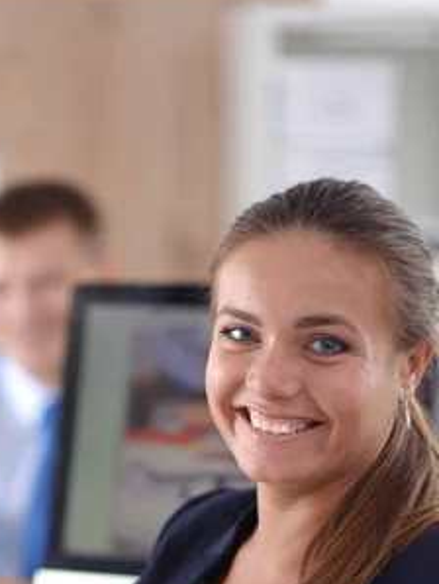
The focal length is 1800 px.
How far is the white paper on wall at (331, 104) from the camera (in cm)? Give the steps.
Edge pixels: (282, 105), (395, 105)
Physical size ≈ 30.7 cm
Size in pixels = 395 − 282 = 113 px
Distance = focal length × physical size ÷ size in pixels = 1800 × 30.7 ÷ 113 = 489.0 cm
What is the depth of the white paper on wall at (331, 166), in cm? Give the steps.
Edge pixels: (281, 164), (394, 175)
Physical size ≈ 30.9 cm
Size in pixels = √((394 − 281)² + (175 − 164)²) = 114 px
Distance = focal length × physical size ÷ size in pixels = 1800 × 30.9 ÷ 114 = 487.9 cm
